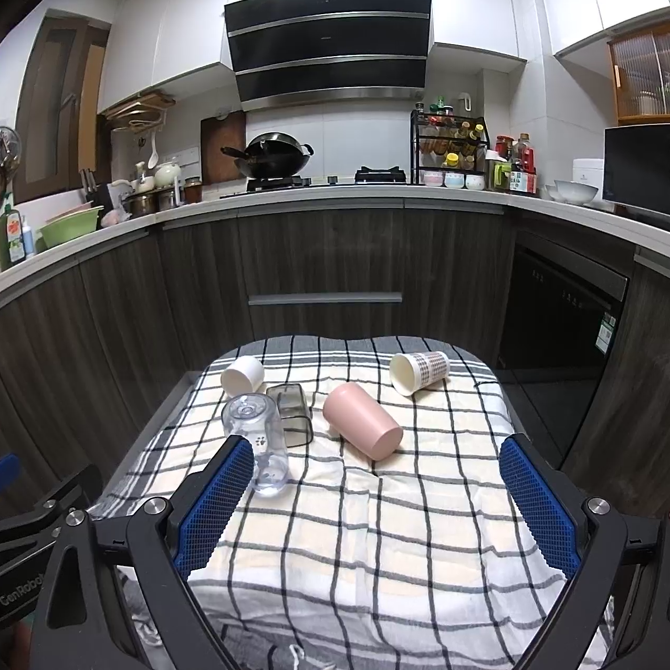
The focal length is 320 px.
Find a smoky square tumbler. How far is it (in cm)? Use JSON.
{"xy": [291, 414], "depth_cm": 43.3}
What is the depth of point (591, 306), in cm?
61.9
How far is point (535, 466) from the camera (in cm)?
8.8
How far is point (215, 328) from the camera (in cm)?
122.8
